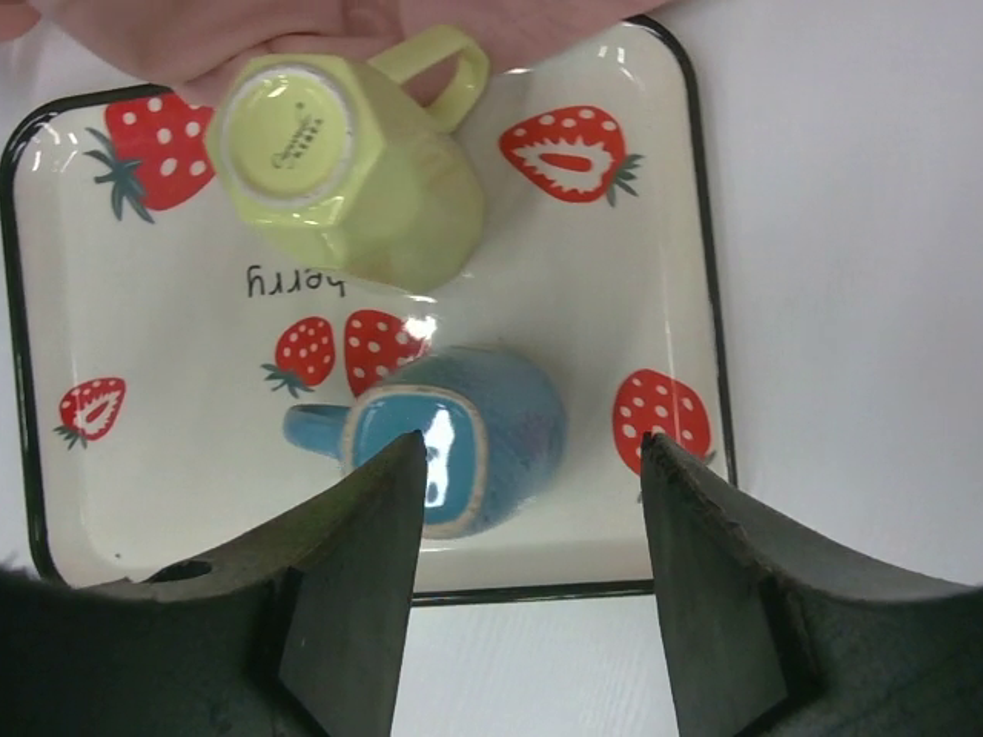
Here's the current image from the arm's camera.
(1) Cutting a strip off one side of this photo to lose the yellow-green mug @ (352, 169) but keep the blue mug @ (506, 423), which side should I cut, left or right?
Solution: left
(2) Wedging a spacer between the yellow-green mug @ (352, 169) and the blue mug @ (506, 423), should it be placed just left or right of the yellow-green mug @ (352, 169) in the image?
Solution: right
(3) Sliding a ruler held flat across the picture from its top edge downward, which of the blue mug @ (506, 423) or the yellow-green mug @ (352, 169) does the ruler reach first?
Solution: the yellow-green mug
